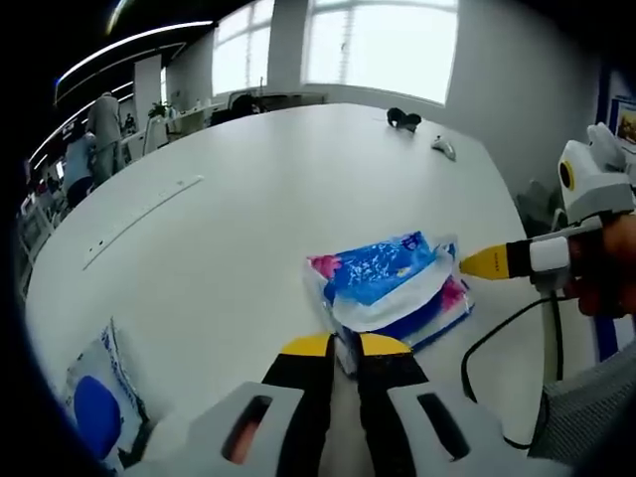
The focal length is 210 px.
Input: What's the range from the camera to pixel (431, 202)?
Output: 310 millimetres
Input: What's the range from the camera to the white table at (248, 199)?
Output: 275 millimetres
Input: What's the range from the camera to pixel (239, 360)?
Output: 124 millimetres
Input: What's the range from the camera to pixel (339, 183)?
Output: 324 millimetres
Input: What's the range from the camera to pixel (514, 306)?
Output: 169 millimetres
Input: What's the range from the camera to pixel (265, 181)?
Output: 318 millimetres
